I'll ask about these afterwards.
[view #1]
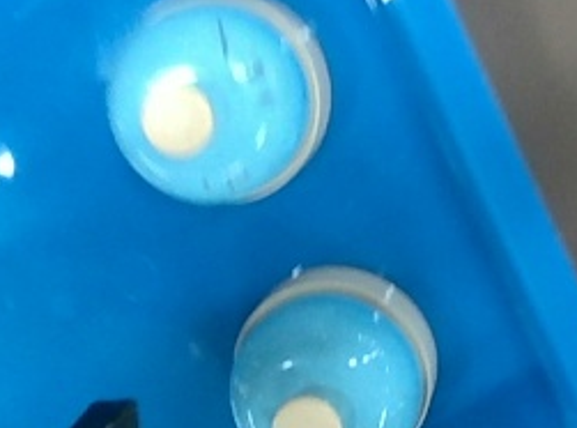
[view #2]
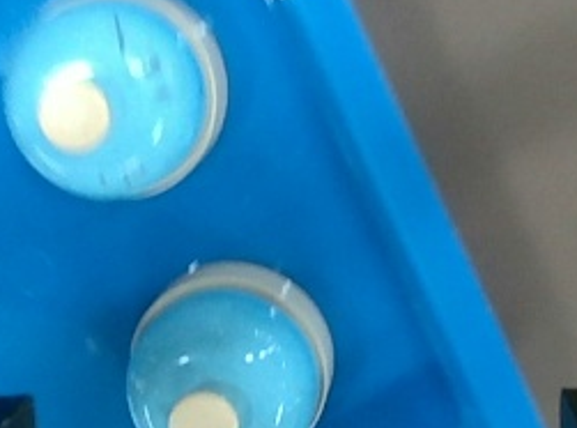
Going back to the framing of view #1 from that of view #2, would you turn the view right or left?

left

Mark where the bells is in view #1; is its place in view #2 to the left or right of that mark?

left

